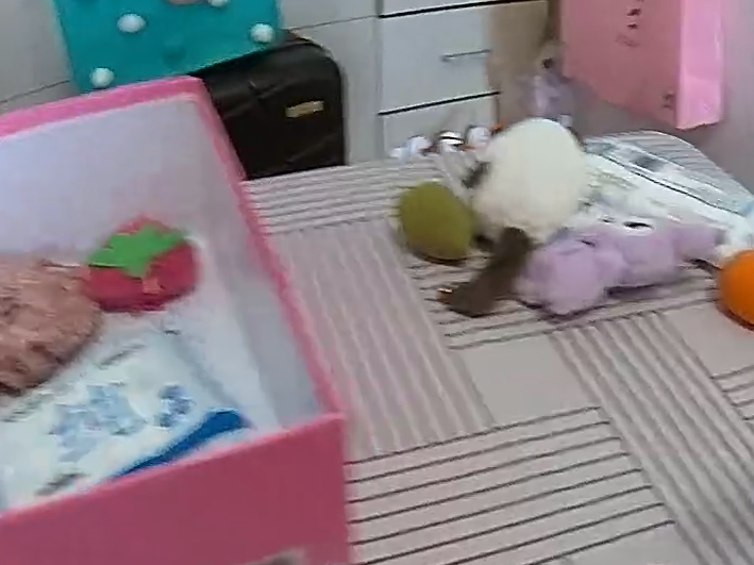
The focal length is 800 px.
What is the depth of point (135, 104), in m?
0.392
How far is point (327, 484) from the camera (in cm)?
24.0
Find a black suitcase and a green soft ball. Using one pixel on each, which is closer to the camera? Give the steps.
Black suitcase: pixel (280, 101), depth ≈ 100.7 cm
Green soft ball: pixel (433, 216), depth ≈ 45.6 cm
Depths: 45.6 < 100.7
Closer: green soft ball
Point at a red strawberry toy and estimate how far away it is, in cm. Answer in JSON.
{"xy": [150, 264], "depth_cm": 39.8}
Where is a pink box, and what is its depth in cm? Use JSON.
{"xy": [138, 558], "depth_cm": 22.2}
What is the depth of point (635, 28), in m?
1.068
